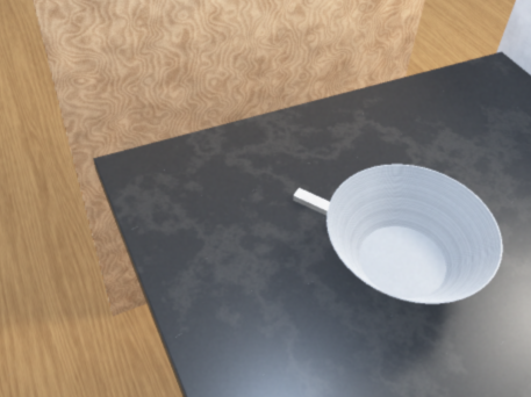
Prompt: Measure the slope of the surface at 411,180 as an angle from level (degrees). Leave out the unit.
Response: 56

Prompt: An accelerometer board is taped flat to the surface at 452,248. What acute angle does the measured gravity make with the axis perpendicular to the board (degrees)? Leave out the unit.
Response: 53

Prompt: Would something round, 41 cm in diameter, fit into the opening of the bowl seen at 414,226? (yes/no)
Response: No

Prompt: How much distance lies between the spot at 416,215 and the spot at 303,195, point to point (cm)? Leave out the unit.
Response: 17

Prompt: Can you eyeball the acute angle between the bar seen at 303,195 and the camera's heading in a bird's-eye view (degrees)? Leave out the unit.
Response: 62

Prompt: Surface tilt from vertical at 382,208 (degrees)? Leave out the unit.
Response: 37

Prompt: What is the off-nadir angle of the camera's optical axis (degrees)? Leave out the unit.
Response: 42

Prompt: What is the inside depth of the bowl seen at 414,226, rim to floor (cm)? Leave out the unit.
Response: 7

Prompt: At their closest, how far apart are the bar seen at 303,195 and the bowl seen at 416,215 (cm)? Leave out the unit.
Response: 4

